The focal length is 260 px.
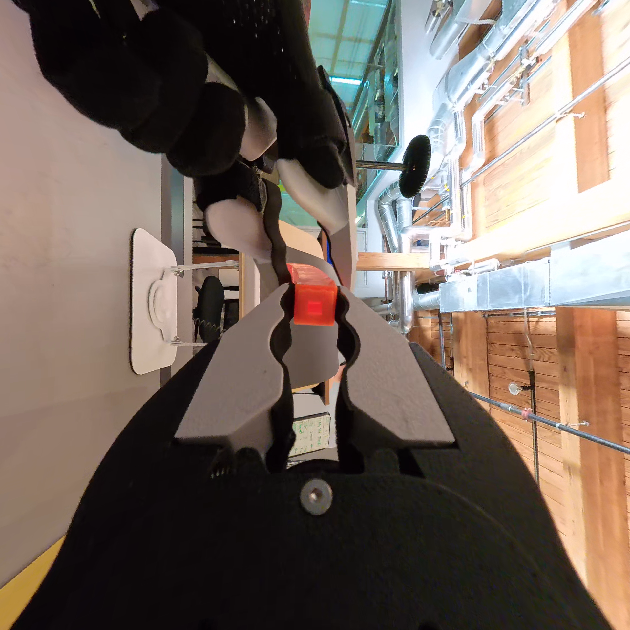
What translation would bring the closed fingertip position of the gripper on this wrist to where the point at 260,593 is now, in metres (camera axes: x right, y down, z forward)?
(-0.009, 0.056, -0.114)

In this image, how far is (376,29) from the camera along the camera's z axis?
15.235 feet

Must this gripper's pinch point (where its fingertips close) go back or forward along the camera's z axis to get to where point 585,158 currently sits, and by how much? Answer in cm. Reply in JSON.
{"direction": "forward", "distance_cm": 187.3}

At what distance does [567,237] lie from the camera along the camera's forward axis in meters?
1.94

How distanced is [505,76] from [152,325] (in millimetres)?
4067

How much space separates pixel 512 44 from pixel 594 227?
1762 mm

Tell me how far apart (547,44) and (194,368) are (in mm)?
3526

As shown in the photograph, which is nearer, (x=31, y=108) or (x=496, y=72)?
(x=31, y=108)

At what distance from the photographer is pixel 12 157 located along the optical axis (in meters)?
0.21

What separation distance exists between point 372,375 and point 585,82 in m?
3.40

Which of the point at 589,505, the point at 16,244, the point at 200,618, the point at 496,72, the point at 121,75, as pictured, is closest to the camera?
the point at 200,618

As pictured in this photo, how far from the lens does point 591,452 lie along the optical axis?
6.432 ft

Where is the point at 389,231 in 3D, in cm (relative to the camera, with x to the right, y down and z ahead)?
(109.2, -122.2, 388.4)

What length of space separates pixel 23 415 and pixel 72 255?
0.16 m

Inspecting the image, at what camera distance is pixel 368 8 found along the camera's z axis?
431.2 cm

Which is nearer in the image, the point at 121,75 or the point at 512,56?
the point at 121,75

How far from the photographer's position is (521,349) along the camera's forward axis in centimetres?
278.5

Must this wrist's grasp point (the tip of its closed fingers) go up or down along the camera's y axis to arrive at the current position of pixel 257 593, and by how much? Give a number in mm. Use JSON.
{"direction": "down", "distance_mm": 56}

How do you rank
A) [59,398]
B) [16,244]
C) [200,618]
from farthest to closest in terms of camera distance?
[59,398] > [16,244] > [200,618]

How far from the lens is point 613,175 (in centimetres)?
204.4

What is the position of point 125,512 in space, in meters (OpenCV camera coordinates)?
(-0.036, 0.038, 0.050)

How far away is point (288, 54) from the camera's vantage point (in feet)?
0.33

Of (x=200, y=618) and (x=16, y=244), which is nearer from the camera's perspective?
(x=200, y=618)

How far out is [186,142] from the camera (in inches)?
4.07

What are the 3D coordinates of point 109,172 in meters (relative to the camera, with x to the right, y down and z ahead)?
(-0.264, -0.183, 0.339)

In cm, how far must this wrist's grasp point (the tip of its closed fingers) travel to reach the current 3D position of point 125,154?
41.4

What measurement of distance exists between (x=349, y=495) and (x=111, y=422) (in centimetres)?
40.4
